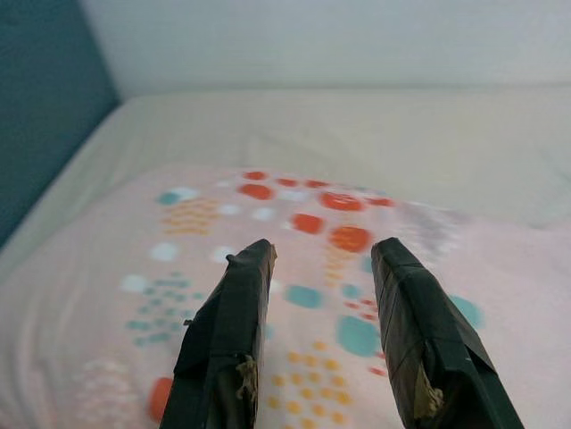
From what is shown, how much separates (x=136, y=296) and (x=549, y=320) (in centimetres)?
31.0

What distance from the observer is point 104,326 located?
0.285 metres

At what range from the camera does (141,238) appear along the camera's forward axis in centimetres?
33.7

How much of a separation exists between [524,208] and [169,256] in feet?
1.708

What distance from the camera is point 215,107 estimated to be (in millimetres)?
842

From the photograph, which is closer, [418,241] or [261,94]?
[418,241]

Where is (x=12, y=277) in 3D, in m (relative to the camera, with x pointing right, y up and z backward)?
(-0.268, -0.066, -0.351)

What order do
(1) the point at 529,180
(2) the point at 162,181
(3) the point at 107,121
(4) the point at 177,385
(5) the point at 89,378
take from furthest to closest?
(3) the point at 107,121, (1) the point at 529,180, (2) the point at 162,181, (5) the point at 89,378, (4) the point at 177,385

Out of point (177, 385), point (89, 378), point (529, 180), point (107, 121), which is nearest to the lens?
point (177, 385)

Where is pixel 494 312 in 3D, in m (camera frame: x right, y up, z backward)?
(0.149, -0.074, -0.257)

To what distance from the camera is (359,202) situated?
1.206ft

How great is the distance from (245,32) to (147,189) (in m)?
0.570

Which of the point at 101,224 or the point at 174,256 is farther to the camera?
the point at 101,224

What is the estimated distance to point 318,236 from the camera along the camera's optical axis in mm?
322

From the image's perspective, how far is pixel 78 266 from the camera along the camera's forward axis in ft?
1.079

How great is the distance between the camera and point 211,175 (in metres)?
0.415

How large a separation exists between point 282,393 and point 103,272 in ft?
0.626

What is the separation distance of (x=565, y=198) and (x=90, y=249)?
656 mm

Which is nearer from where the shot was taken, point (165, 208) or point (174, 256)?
point (174, 256)

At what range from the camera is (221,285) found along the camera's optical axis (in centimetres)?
7.9

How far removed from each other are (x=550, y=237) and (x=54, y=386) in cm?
43.0

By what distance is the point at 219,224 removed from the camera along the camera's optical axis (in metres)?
0.340

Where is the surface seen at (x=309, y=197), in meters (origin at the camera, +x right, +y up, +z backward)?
(0.024, 0.013, -0.374)
